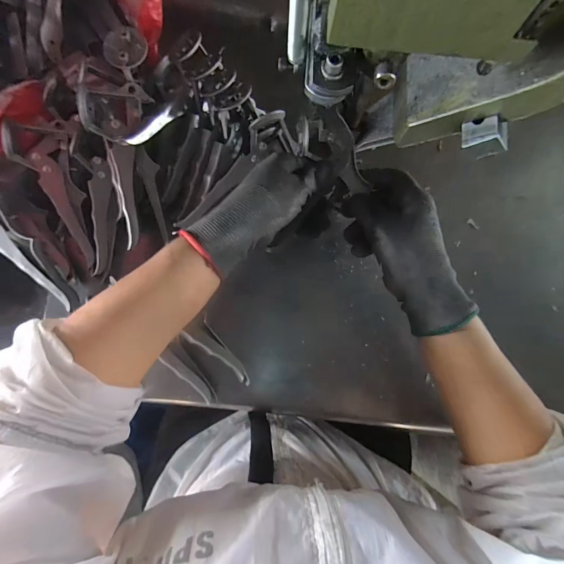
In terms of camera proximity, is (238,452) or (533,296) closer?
(238,452)

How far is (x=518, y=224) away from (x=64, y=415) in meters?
0.497

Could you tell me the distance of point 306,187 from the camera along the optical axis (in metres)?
0.276

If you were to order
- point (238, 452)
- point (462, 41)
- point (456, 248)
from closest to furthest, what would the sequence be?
point (462, 41) < point (238, 452) < point (456, 248)

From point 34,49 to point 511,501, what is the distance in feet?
2.115

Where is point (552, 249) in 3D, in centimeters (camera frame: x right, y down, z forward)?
(33.1, -4.0, 39.2)

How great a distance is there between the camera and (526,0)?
124mm

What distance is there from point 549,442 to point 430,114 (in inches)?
10.27

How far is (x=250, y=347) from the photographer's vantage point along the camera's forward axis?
377mm

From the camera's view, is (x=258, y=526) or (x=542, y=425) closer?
(x=258, y=526)

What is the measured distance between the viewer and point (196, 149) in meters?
0.355

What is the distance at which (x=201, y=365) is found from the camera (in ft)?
1.180

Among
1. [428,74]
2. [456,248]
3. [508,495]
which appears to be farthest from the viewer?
[456,248]

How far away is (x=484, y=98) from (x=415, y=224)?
10.7 cm

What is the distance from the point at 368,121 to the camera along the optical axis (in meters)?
0.262

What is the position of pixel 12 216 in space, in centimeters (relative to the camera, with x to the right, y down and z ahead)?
(-28.1, -6.8, 33.4)

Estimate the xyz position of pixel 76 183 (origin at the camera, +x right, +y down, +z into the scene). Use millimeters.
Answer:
(-225, -108, 351)

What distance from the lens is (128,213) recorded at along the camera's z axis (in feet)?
1.102

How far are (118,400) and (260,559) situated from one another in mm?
132

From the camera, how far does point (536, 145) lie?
0.403 m

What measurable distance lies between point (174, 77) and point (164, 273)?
0.925 ft

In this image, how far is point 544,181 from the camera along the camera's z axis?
405mm

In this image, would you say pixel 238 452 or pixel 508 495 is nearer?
pixel 508 495
